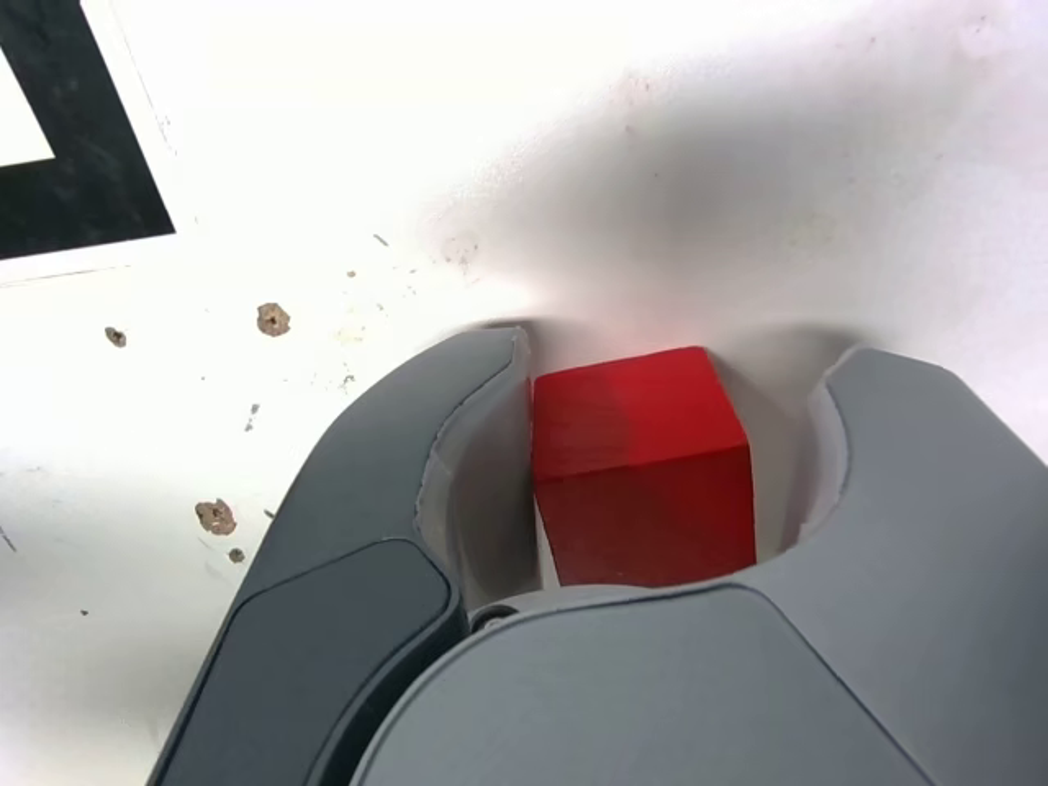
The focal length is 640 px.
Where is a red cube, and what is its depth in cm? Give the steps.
Position in the image: (642, 449)
Opposite edges: (535, 493), (748, 453)
Apparent span = √((748 − 535)² + (493 − 453)²) = 217 px
Physical span ≈ 3.9 cm
Distance from the camera = focal length × physical span / apparent span = 640 × 3.9 / 217 = 11.5 cm
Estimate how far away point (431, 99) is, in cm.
12.2
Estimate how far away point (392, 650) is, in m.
0.064
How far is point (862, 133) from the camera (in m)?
0.123
